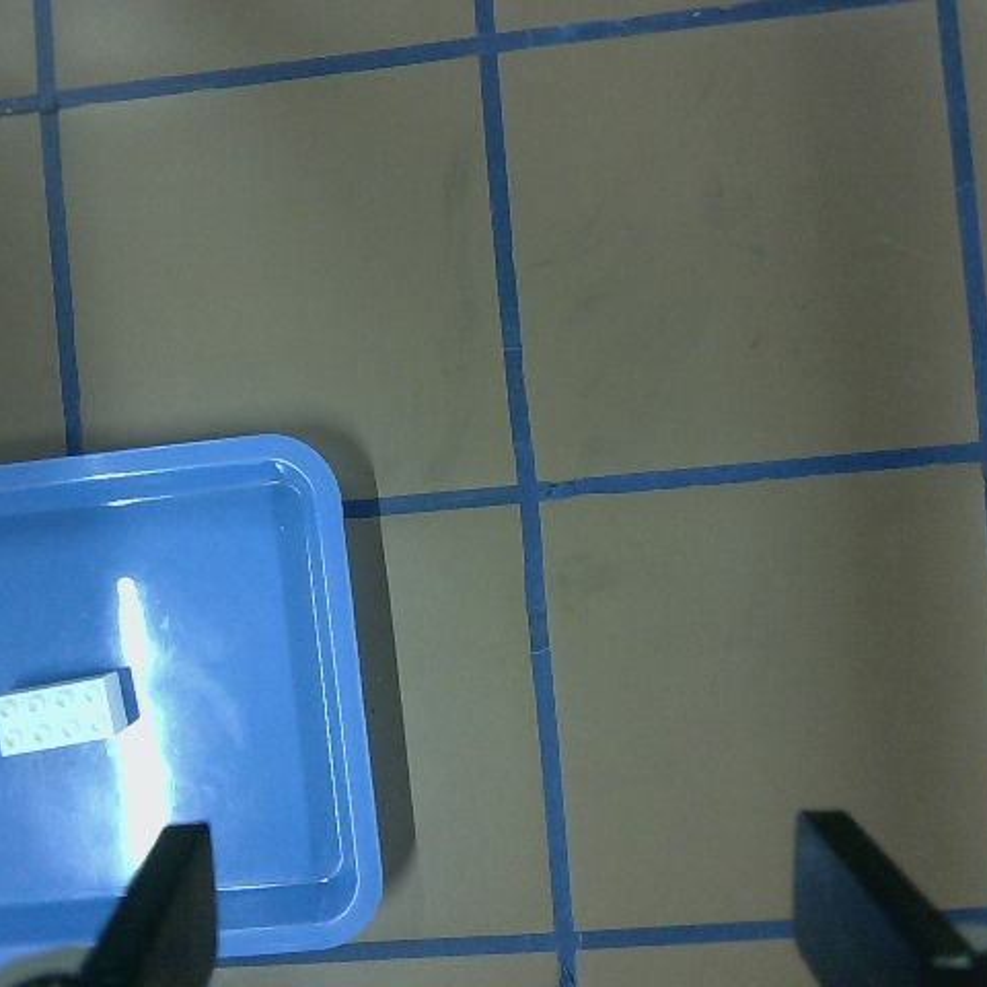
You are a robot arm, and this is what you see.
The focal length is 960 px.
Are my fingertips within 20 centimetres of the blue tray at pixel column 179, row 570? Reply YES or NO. NO
